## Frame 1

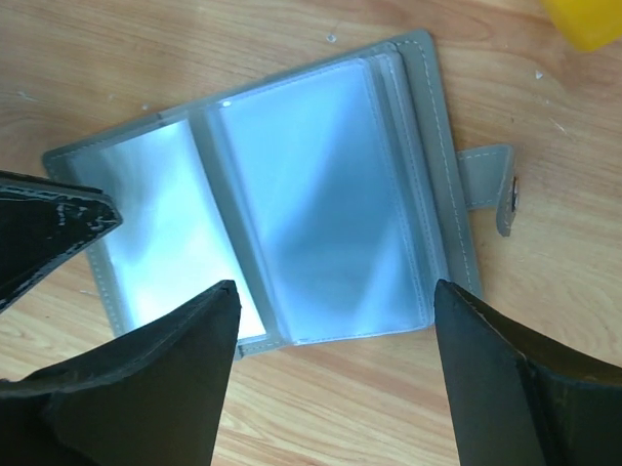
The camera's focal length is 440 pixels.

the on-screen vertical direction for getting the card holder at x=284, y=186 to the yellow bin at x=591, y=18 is up
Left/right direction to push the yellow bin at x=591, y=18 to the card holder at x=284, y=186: left.
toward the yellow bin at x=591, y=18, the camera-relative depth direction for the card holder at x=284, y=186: closer
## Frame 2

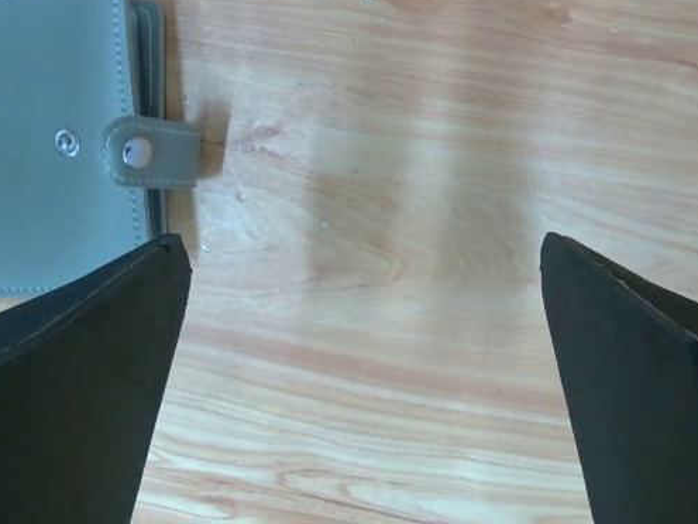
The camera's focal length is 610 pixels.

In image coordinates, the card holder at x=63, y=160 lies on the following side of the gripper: left.
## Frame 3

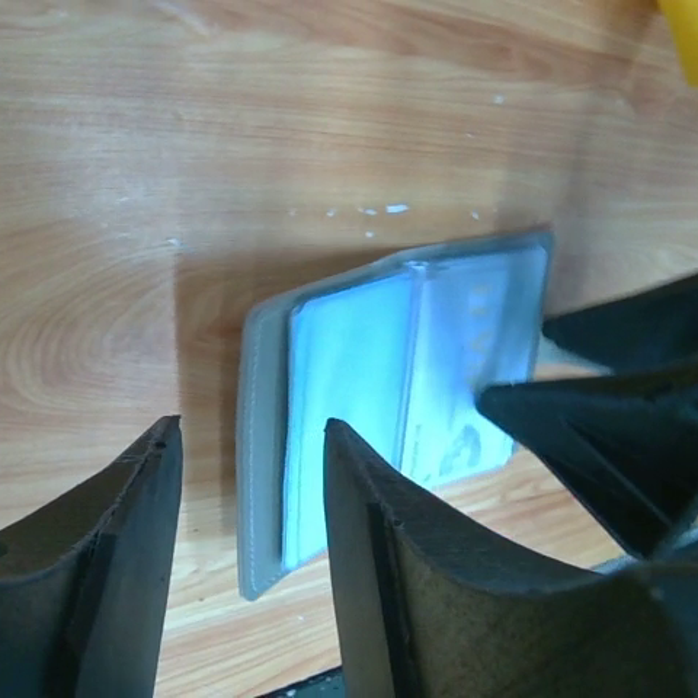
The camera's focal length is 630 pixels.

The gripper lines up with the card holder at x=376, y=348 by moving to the right.
